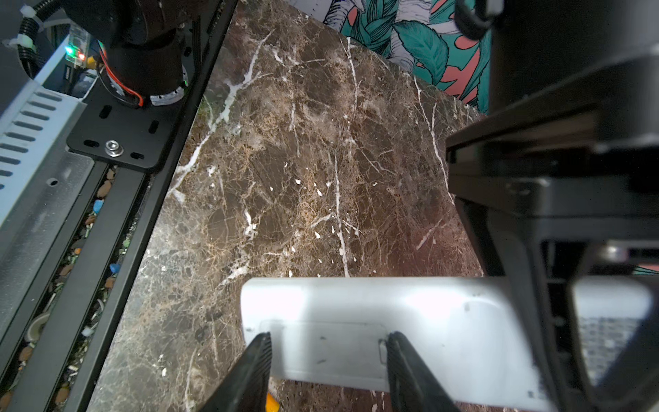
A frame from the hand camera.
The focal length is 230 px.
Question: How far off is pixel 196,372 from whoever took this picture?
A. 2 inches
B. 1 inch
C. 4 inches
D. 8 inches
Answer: D.

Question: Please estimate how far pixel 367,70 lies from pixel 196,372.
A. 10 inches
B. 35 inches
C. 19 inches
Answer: C.

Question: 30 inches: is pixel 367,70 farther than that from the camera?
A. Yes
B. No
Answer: B.

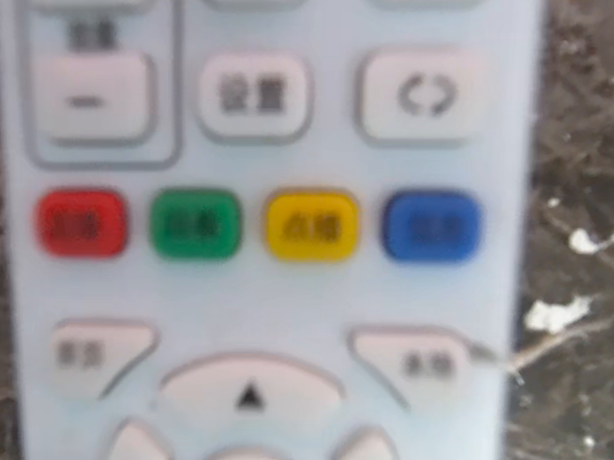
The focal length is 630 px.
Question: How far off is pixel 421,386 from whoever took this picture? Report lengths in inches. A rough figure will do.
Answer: 2 inches

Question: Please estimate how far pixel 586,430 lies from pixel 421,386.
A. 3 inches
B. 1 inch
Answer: A.

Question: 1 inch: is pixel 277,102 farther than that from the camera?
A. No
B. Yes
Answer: B.

